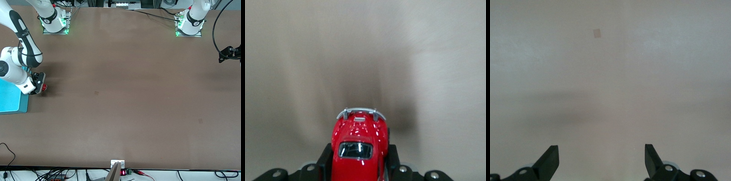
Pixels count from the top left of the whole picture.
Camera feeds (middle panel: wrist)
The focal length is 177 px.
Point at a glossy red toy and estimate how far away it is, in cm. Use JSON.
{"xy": [358, 155], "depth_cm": 12.0}
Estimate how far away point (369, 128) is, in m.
0.13
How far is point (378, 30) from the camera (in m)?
0.19
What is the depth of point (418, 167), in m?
0.21
